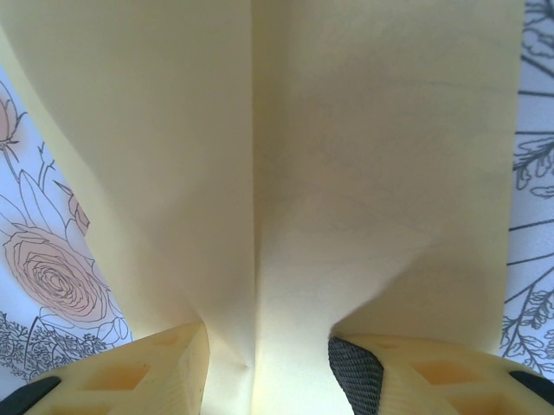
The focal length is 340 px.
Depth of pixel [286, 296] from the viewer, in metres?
Estimated at 0.08 m.
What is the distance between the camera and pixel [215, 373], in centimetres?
Roughly 10 cm from the viewpoint.
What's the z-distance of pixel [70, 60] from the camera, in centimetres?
I'd say 7 cm.
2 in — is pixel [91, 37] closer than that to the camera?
no
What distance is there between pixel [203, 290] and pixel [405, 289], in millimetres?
I'd say 50 mm.
